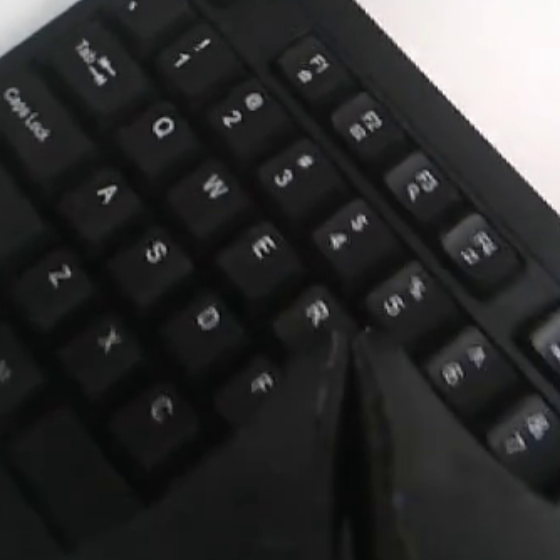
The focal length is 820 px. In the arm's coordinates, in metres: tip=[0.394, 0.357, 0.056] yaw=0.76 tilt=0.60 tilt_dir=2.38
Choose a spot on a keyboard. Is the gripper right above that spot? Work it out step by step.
Keyboard: pixel (67, 279)
Spot straight below the gripper: (348, 424)
Error right in the picture ≈ -0.061 m
Error up in the picture ≈ 0.029 m
Picture right, in the arm's axes = (cos(yaw), sin(yaw)) = (cos(0.76), sin(0.76)) = (0.725, 0.689)
Picture up, in the arm's axes = (-sin(yaw), cos(yaw)) = (-0.689, 0.725)
Move = error right * picture right + error up * picture up = -0.061 * (0.725, 0.689) + 0.029 * (-0.689, 0.725) = (-0.064, -0.021) m
New position = tip + move = (0.394, 0.357) + (-0.064, -0.021) = (0.330, 0.336) m
Length of the move = sqrt((-0.064)^2 + (-0.021)^2) = 0.067 m
Lined up (within 0.02 m)? 0.067 >= 0.02, so no
